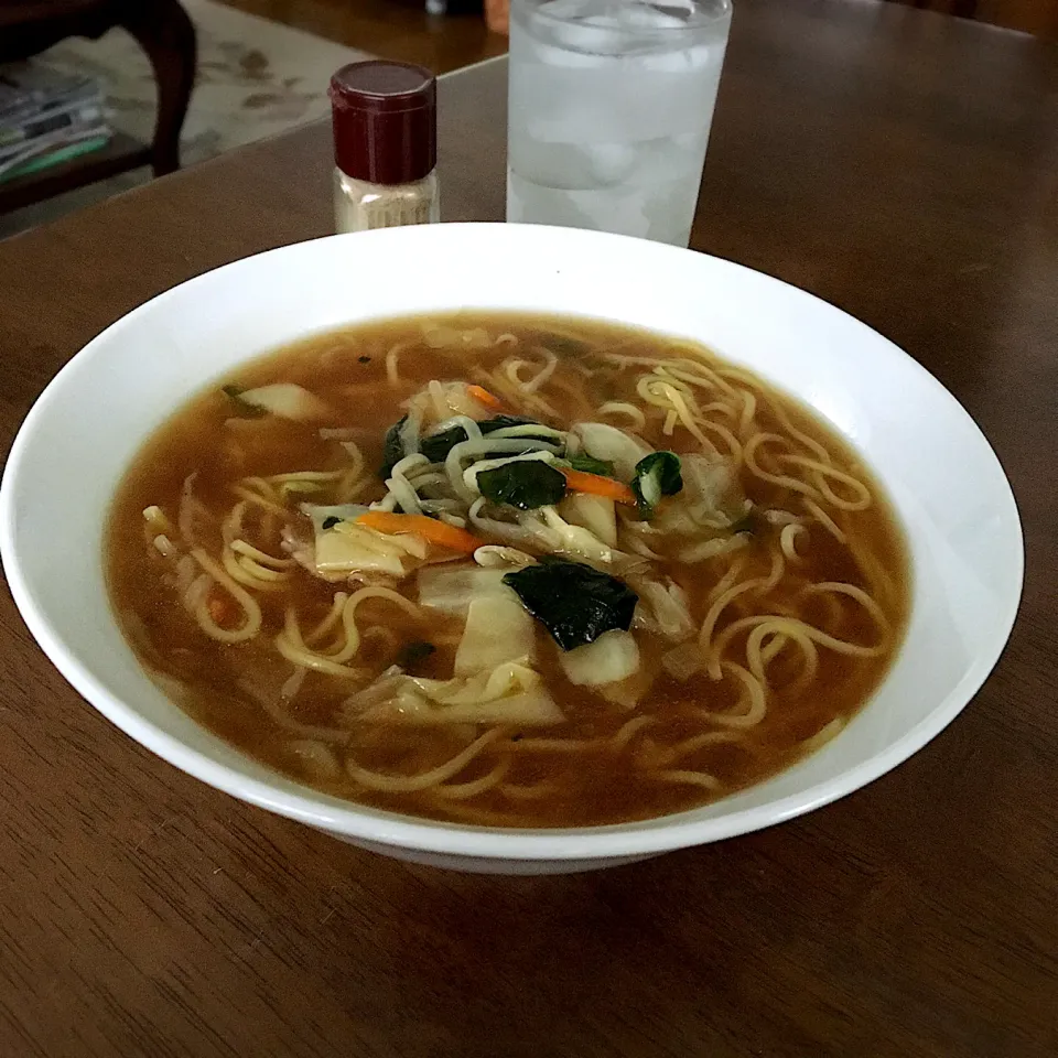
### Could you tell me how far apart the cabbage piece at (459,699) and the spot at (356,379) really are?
Estimated: 0.156m.

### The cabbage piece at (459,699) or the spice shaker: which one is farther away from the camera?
I think the spice shaker.

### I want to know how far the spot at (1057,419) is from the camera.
It's roughly 0.587m from the lens.

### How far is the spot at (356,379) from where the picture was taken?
Depth: 0.556m.

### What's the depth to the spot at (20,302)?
About 0.601m from the camera.

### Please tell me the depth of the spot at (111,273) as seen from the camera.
It's 0.623m away.

